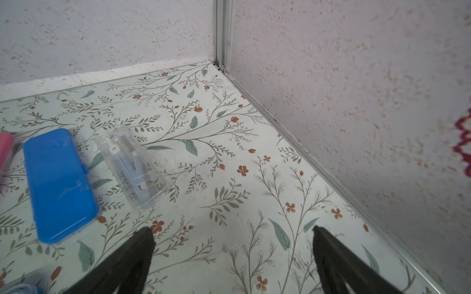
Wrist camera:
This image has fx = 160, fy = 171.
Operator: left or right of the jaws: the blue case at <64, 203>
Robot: left
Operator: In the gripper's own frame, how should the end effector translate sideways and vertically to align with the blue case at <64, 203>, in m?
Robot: left 0.188 meters; down 0.048 meters
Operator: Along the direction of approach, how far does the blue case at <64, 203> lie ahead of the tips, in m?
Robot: ~0.071 meters
